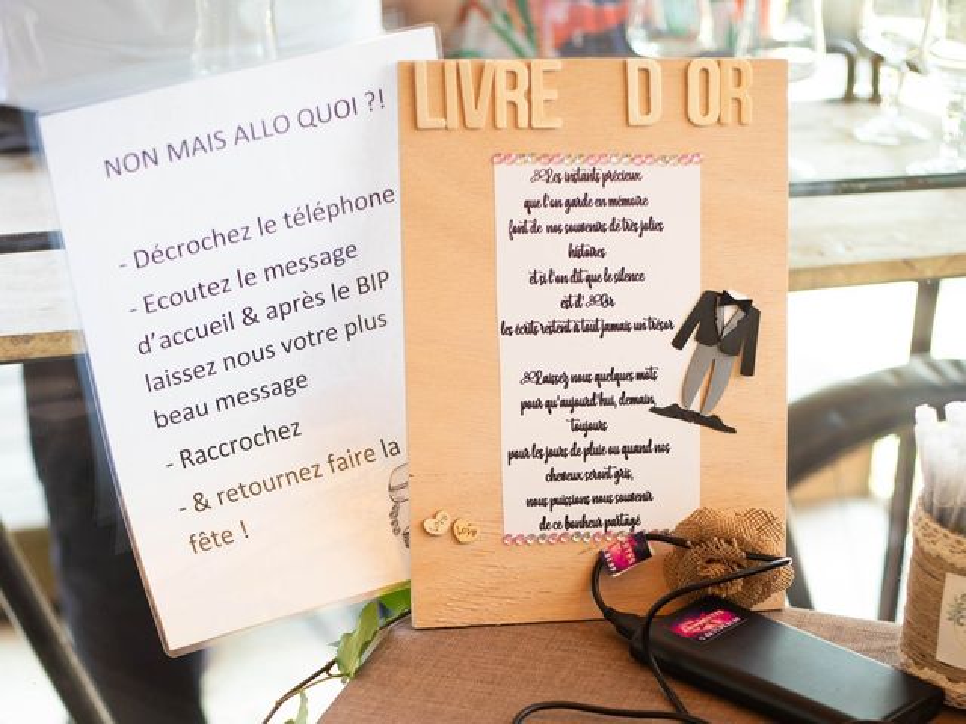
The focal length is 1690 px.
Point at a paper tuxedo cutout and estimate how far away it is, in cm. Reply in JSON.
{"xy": [714, 353], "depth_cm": 85.5}
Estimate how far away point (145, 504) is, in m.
0.87
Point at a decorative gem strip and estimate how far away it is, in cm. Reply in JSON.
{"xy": [596, 159], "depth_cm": 84.4}
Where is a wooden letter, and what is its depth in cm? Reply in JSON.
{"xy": [477, 97], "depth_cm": 83.3}
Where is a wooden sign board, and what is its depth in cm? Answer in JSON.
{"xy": [586, 317], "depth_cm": 85.1}
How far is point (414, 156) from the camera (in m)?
0.83
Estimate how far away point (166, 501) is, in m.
0.87
